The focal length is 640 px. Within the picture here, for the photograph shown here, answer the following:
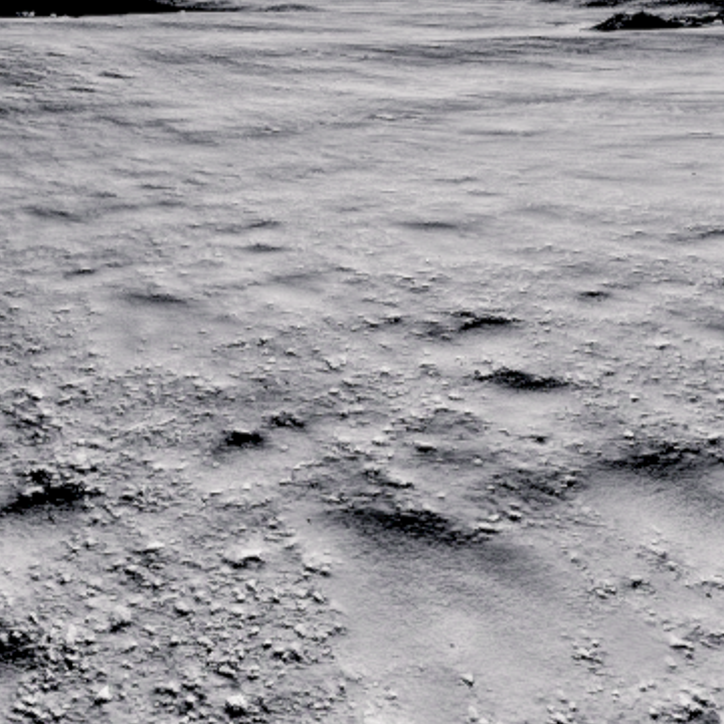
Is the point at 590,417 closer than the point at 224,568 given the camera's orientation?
No

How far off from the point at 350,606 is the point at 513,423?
2000mm

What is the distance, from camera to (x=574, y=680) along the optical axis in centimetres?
330

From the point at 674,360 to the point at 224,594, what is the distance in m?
4.17

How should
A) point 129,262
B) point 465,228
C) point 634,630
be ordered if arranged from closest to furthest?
point 634,630
point 129,262
point 465,228

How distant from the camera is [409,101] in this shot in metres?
20.4

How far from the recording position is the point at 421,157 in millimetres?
13184

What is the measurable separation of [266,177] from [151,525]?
8924 millimetres

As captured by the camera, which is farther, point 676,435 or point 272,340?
point 272,340

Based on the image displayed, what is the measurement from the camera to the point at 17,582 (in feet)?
11.9

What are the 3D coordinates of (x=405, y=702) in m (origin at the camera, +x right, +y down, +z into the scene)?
(0.16, 1.48, 3.17)

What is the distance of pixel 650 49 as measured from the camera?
37.3 meters

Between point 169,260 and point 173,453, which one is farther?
point 169,260

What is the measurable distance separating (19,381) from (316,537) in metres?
3.21

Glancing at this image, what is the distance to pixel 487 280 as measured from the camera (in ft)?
24.0

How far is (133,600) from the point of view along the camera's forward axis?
3.56 metres

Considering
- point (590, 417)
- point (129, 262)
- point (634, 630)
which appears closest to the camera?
point (634, 630)

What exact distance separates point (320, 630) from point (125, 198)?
9013 mm

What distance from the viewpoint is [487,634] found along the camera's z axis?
11.4ft

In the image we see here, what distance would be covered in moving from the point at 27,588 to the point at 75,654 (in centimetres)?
58

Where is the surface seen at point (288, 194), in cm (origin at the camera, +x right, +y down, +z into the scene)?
(-128, -291, 1069)

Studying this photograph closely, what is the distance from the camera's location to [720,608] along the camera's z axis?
3.67 m

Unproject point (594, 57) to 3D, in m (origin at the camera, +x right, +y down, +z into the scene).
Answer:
(12.21, -16.31, 34.07)
